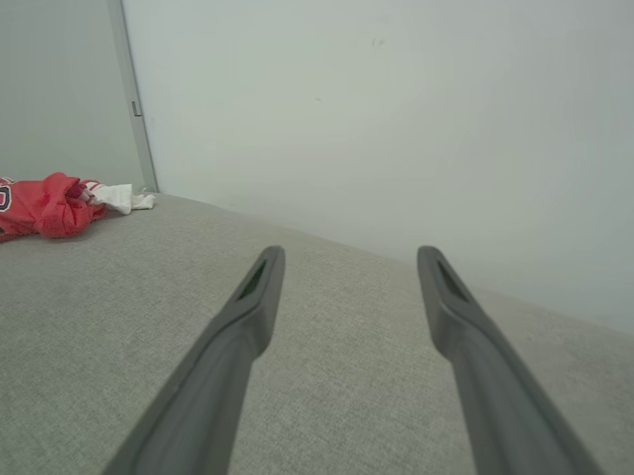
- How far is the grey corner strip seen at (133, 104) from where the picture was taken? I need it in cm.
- It's roughly 87 cm from the lens.
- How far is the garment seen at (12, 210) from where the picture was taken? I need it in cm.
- It's roughly 40 cm from the lens.
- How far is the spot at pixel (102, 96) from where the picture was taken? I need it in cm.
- It's roughly 81 cm from the lens.
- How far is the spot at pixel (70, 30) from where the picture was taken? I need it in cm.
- It's roughly 72 cm from the lens.
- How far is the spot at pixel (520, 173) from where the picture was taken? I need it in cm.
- It's roughly 44 cm from the lens.
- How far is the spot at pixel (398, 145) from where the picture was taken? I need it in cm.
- It's roughly 53 cm from the lens.
